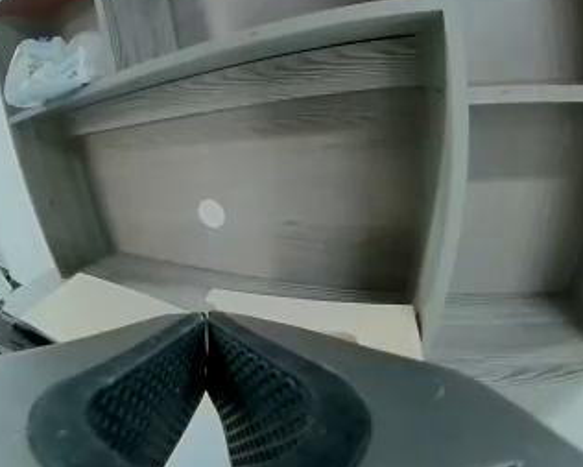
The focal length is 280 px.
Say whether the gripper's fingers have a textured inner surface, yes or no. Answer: Yes, they are textured.
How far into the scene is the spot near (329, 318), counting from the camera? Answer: It's about 313 millimeters away.
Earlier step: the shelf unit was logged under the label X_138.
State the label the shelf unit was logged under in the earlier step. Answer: The label was X_138.
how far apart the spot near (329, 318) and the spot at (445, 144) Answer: It's about 202 millimeters.
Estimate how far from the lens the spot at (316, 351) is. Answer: It's about 82 millimeters away.
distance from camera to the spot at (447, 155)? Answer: About 212 millimeters from the camera.
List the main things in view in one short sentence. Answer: A grey wooden shelf unit, a white plastic bag, pale flat panels and a dark gripper are in view.
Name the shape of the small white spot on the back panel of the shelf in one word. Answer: Round
